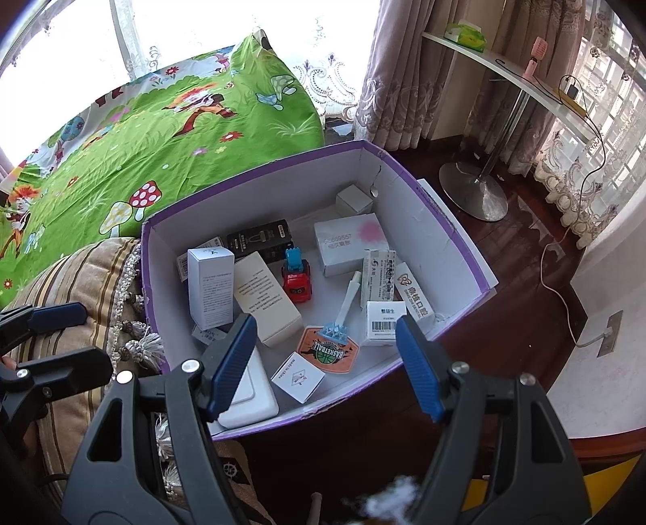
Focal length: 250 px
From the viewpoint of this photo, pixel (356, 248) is 31 cm away.
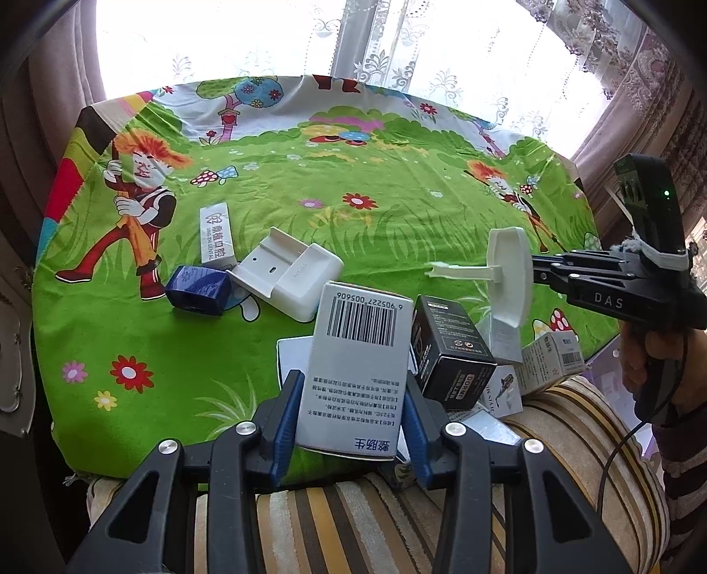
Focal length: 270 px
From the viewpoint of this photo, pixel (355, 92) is 45 cm away.
